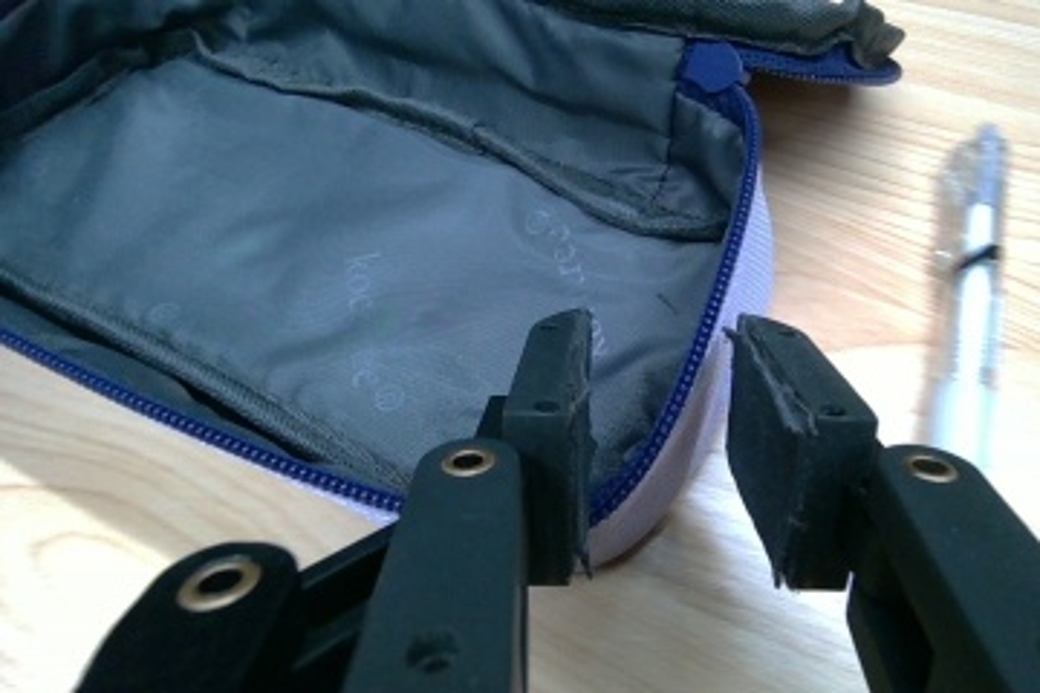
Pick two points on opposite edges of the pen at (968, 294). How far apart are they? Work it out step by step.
Physical size ≈ 1.4 cm
Endpoints: (944, 293), (1001, 296)
Size in the image = √((1001 - 944)² + (296 - 293)²) = 57 px
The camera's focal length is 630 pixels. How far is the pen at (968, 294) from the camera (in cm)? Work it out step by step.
Distance from the camera = focal length × physical size / size in the image = 630 × 1.4 / 57 = 15.5 cm
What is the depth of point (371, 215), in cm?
15.5
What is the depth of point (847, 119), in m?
0.19
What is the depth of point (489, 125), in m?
0.17
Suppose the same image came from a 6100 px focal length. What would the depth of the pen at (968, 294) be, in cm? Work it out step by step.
Distance from the camera = focal length × physical size / size in the image = 6100 × 1.4 / 57 = 149.8 cm
